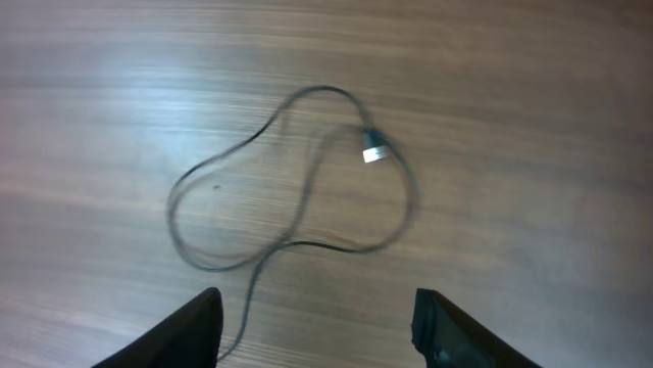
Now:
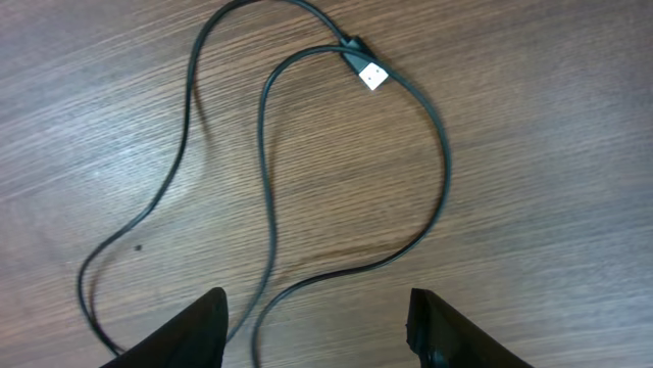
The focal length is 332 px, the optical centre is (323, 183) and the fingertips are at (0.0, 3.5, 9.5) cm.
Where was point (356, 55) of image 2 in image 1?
[377, 137]
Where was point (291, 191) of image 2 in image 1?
[315, 192]
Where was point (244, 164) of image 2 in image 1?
[297, 166]
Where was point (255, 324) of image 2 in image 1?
[262, 260]
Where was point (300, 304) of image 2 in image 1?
[292, 257]
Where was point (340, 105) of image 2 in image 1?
[360, 158]
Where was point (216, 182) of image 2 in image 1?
[276, 169]
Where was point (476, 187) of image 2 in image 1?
[417, 233]
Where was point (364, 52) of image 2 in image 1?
[383, 137]
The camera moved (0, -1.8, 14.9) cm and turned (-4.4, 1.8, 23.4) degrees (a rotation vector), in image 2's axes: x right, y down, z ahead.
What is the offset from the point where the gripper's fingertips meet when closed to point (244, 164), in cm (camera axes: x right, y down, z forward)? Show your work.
Same point in image 1: (297, 166)
Lens distortion: small
Without the rotation = (297, 166) rotated by (4.4, -1.8, -23.4) degrees = (277, 155)
Disparity in x = 277 - 244 = 33 px
Pixels from centre = 277 - 323 = -46 px
Depth = (focal length * move right - pixels from centre * move ahead) / disparity = (332 * 0 - (-46) * 14.9) / 33 = (0 - (-685.4)) / 33 = 685.4 / 33 = 20.8 cm
Right of the camera = (x - centre x) * depth / focal length = (244 - 323) * 20.8 / 332 = -4.9 cm
Down from the camera = (y - centre y) * depth / focal length = (164 - 183) * 20.8 / 332 = -1.2 cm
Offset = (right, down, depth) - fingertips = (-4.9, -1.2, 20.8) - (0.0, 3.5, 9.5) = (-4.9, -4.7, 11.3) cm
Between the fingers? no
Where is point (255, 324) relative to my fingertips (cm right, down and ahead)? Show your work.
Same point in image 1: (262, 260)
Lens distortion: small
Without the rotation = (262, 260) rotated by (4.4, -1.8, -23.4) degrees = (283, 254)
Disparity in y = 254 - 324 = -70 px
Pixels from centre = 254 - 183 = 71 px
Depth = (focal length * move down - pixels from centre * move ahead) / disparity = (332 * (-1.8) - 71 * 14.9) / (-70) = (-597.6 - 1057.9) / (-70) = -1655.5 / (-70) = 23.6 cm
Right of the camera = (x - centre x) * depth / focal length = (255 - 323) * 23.6 / 332 = -4.8 cm
Down from the camera = (y - centre y) * depth / focal length = (324 - 183) * 23.6 / 332 = 10.0 cm
Offset = (right, down, depth) - fingertips = (-4.8, 10.0, 23.6) - (0.0, 3.5, 9.5) = (-4.8, 6.5, 14.1) cm
Between the fingers? no
